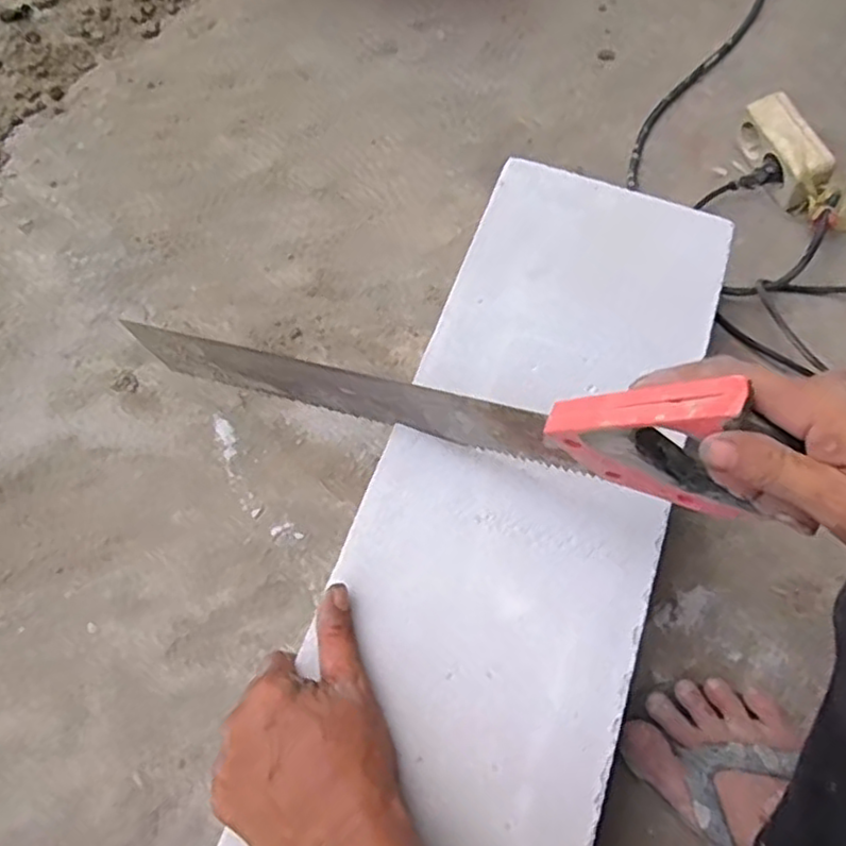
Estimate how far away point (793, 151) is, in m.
0.696
